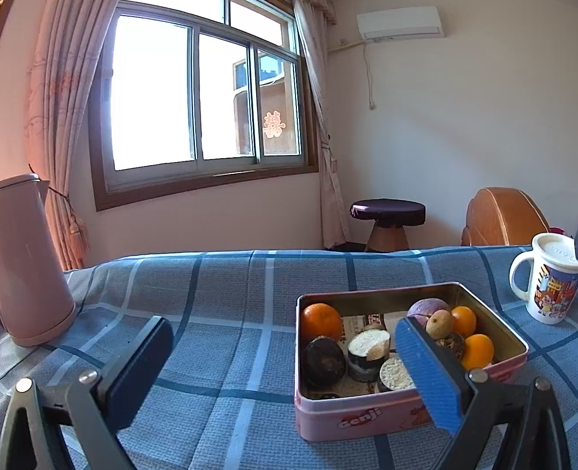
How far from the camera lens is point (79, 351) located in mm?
220

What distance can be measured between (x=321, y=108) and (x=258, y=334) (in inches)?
87.57

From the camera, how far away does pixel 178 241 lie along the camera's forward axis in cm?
127.8

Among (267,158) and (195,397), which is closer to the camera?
(195,397)

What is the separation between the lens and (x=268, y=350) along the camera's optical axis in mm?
259

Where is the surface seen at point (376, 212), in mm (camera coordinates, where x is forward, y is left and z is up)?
(1855, -631, 162)

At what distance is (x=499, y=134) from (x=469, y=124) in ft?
0.976

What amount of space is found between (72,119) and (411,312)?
1.100m

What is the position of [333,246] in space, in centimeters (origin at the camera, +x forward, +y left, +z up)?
(250.2, -41.4, -10.6)

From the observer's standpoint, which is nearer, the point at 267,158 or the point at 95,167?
the point at 95,167

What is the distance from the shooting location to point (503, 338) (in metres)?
0.177

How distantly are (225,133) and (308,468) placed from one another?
67.66 inches

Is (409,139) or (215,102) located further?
(409,139)

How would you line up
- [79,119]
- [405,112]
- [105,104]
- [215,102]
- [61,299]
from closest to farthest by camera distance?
1. [61,299]
2. [79,119]
3. [105,104]
4. [215,102]
5. [405,112]

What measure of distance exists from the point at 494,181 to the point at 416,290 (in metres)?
2.261

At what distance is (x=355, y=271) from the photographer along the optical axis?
33.2 cm

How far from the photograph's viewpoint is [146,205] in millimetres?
1106

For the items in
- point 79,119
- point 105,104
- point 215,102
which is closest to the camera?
point 79,119

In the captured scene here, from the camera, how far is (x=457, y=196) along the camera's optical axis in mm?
2004

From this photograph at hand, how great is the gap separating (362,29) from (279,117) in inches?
49.15

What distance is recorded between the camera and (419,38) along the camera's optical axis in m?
1.730

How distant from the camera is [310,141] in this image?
2.238m

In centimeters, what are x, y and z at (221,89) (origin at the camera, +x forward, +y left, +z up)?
(150.2, 42.7, 94.0)
